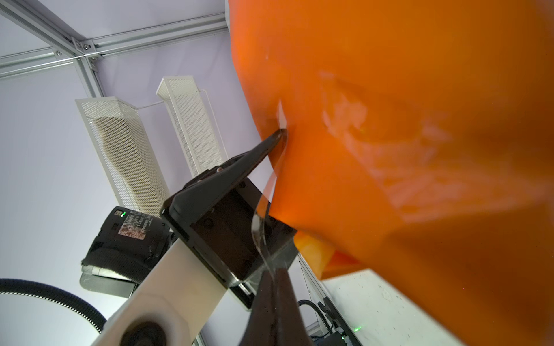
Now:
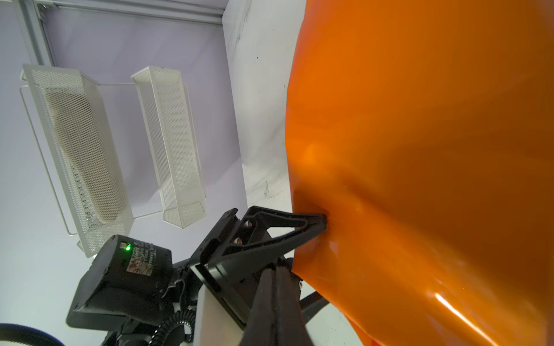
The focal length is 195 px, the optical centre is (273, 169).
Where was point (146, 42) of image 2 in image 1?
[168, 64]
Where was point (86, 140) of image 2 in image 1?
[128, 153]
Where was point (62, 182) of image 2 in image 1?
[114, 189]
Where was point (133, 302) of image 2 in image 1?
[126, 263]
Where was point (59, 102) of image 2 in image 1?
[103, 124]
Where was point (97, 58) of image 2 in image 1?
[134, 88]
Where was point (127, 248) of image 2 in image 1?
[122, 215]
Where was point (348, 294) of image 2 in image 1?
[297, 204]
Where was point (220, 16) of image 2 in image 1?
[224, 19]
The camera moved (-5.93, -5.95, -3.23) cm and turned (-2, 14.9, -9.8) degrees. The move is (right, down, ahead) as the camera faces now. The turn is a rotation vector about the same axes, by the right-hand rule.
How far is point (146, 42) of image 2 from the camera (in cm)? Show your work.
Match in image 1: (168, 64)
Lens distortion: small, but non-square pixels can throw off triangulation
Depth: about 49.0 cm
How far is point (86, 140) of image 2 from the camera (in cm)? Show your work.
Match in image 1: (128, 153)
Lens distortion: small
Corrected for the turn = (128, 153) rotated by (2, -14.9, 9.8) degrees = (34, 104)
Shift in x = 34 - 86 = -52 px
Pixels from centre = 34 - 273 = -239 px
Depth = (focal length * move right - pixels from centre * move ahead) / shift = (195 * (-5.93) - (-239) * (-3.23)) / (-52) = (-1156.35 - 771.97) / (-52) = -1928.32 / (-52) = 37.1 cm
